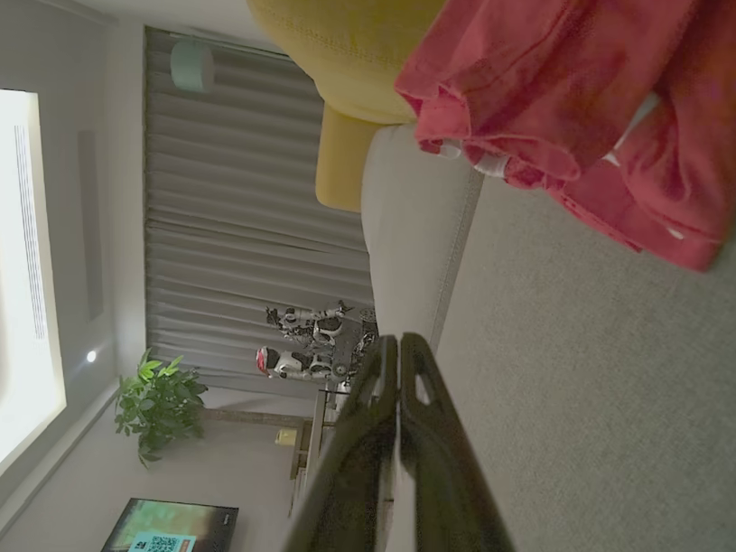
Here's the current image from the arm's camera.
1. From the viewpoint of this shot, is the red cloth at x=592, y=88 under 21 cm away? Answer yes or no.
yes
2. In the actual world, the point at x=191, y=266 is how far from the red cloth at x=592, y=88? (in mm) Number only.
4248
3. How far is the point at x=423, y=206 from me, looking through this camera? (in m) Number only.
0.776
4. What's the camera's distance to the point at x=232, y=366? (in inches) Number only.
170.2
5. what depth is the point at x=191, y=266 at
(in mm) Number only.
4068
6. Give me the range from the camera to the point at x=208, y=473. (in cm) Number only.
329.3
